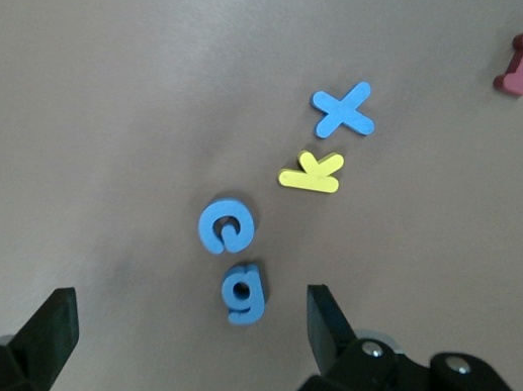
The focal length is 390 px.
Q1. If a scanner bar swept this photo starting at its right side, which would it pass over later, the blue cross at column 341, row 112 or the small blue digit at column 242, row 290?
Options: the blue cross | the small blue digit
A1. the small blue digit

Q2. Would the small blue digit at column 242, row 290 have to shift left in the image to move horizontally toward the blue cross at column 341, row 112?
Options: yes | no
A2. no

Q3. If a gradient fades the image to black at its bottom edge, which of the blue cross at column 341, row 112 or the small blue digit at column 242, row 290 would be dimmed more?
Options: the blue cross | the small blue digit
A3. the small blue digit

